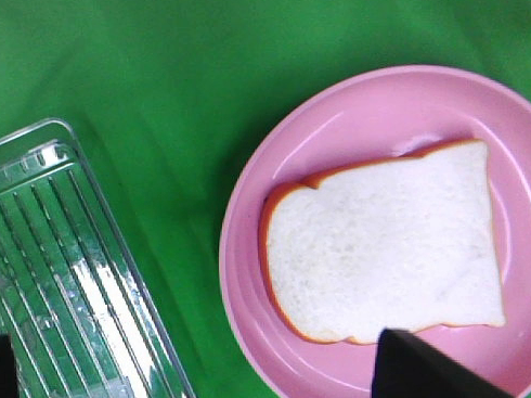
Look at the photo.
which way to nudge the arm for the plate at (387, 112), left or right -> right
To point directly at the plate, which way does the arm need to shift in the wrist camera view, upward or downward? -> up
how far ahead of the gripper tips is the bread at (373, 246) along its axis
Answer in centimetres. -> about 17.7 cm
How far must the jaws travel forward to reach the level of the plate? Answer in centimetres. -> about 21.0 cm
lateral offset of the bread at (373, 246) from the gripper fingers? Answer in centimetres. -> right by 10.4 cm
